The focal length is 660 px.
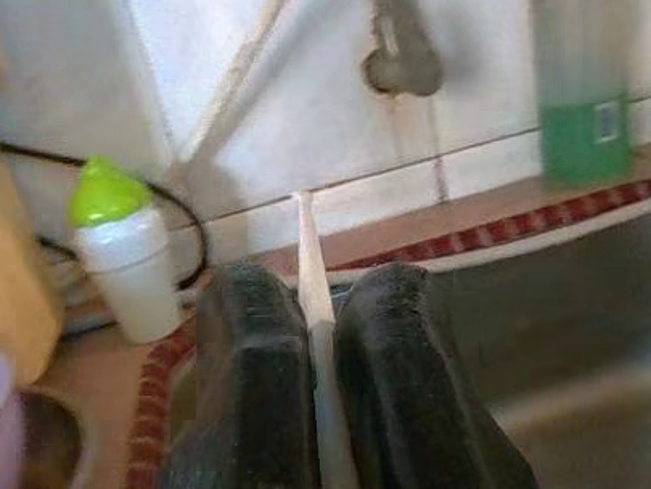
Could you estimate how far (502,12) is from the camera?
1.581 ft

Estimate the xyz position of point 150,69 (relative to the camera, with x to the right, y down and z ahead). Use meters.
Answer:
(-0.119, -0.118, 0.442)

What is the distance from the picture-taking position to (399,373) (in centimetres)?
6.9

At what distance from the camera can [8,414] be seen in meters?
0.23

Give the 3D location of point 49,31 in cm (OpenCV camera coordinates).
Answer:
(-18.1, -13.9, 42.2)

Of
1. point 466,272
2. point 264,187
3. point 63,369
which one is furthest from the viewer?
point 264,187

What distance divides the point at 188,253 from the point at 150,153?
75 mm

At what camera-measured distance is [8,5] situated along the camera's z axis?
412 millimetres

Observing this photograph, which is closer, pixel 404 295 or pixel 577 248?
pixel 404 295

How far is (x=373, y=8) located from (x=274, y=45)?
0.07 m

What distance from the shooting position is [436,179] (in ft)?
1.66

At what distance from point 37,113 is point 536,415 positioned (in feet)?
1.33

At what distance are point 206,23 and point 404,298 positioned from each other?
0.40 metres

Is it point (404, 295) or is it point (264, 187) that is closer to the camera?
point (404, 295)

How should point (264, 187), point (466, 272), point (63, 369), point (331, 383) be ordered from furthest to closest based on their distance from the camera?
point (264, 187) > point (466, 272) > point (63, 369) > point (331, 383)

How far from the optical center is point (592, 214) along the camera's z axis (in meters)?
0.45

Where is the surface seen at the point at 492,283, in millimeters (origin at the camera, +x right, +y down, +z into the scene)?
(109, 26, 432)

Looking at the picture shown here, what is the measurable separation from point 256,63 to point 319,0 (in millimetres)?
59

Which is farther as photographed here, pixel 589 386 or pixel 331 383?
pixel 589 386

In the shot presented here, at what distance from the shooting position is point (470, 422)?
2.52 inches

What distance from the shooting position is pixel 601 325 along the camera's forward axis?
0.46 meters

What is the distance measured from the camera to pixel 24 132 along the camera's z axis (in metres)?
0.43

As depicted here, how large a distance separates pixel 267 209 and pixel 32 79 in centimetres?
18.3
